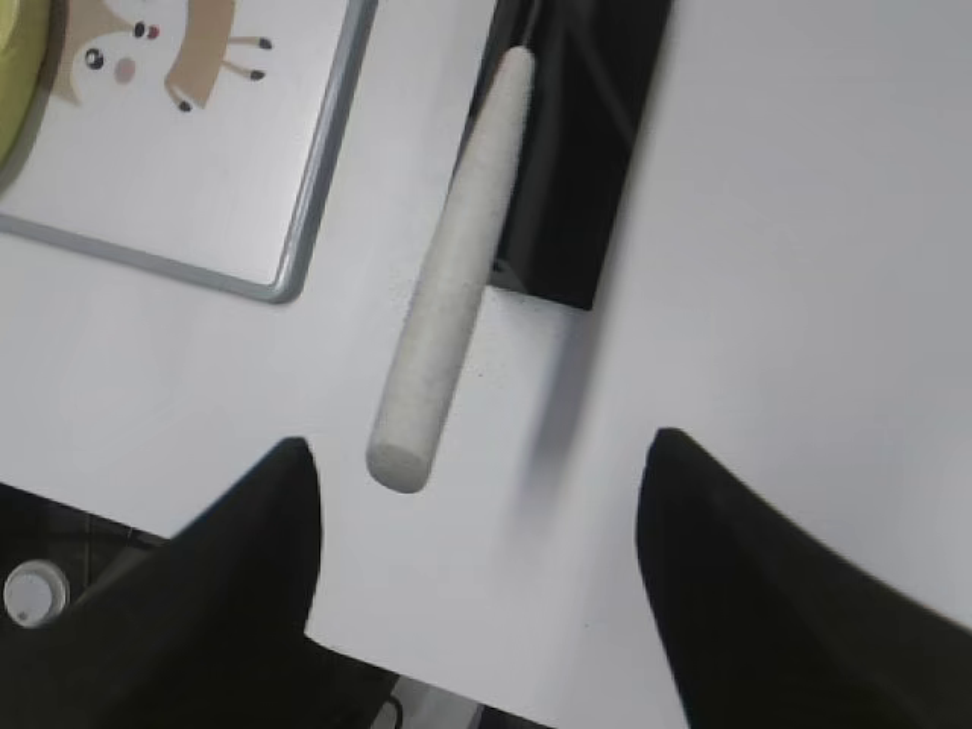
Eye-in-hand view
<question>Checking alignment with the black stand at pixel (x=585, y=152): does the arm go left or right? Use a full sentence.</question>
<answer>Relative to the end effector, the black stand at pixel (x=585, y=152) falls on the right.</answer>
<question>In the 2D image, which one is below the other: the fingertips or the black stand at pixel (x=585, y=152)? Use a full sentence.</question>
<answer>The fingertips appear below the black stand at pixel (x=585, y=152) in the 2D image.</answer>
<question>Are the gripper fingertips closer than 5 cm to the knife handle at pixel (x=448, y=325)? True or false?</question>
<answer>False</answer>
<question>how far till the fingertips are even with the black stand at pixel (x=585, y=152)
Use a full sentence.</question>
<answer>To be level with the black stand at pixel (x=585, y=152), the gripper must still advance 24.2 cm.</answer>
